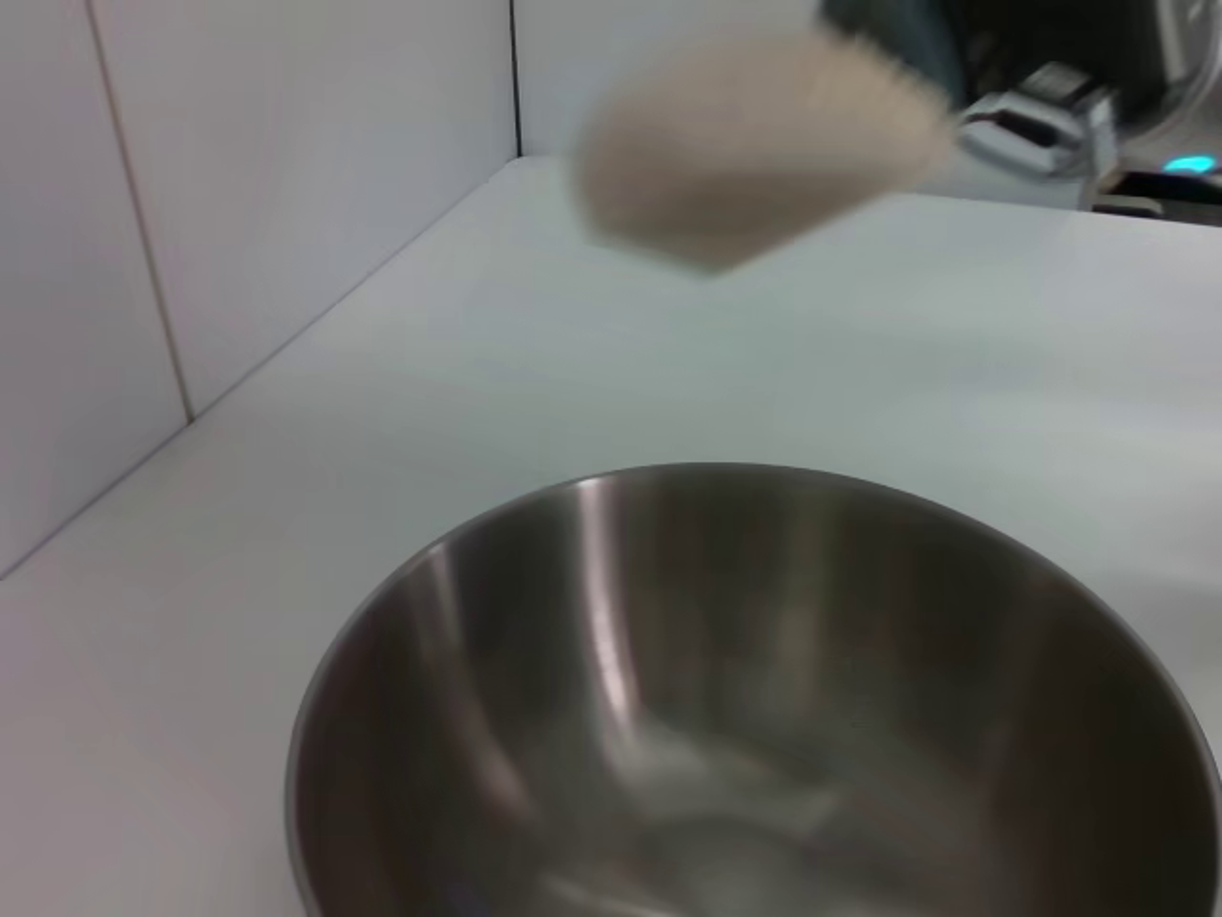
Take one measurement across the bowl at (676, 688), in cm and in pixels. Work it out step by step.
Actual size ≈ 22.0 cm
Edges: (308, 691), (1177, 691)
Apparent size = 1177 - 308 = 869 px
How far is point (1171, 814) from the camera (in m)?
0.287
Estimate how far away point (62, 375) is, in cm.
48.8
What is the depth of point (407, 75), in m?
0.706
